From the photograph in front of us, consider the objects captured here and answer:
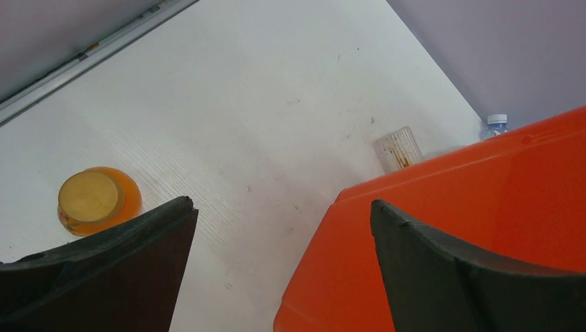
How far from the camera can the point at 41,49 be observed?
322mm

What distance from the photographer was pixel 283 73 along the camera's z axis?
1.470 feet

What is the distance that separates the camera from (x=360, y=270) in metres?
0.281

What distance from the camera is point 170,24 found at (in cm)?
39.2

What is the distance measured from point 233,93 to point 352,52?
0.233 metres

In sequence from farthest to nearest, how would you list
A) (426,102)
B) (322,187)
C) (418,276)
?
(426,102) → (322,187) → (418,276)

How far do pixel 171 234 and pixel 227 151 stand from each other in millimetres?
277

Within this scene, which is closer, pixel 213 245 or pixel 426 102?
pixel 213 245

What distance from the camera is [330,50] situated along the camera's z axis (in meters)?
0.495

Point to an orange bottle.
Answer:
(97, 200)

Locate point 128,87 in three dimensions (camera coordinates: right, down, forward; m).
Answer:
(-0.196, -0.099, 0.356)

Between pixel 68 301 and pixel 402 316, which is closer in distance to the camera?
pixel 68 301

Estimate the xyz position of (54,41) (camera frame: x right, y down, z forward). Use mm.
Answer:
(-263, -143, 328)

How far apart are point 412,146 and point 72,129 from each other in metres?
0.449

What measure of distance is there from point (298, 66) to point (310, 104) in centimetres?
6.3

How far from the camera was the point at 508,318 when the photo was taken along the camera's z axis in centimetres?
5.5

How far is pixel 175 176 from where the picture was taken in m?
0.358

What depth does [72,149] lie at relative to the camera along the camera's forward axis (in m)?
0.320
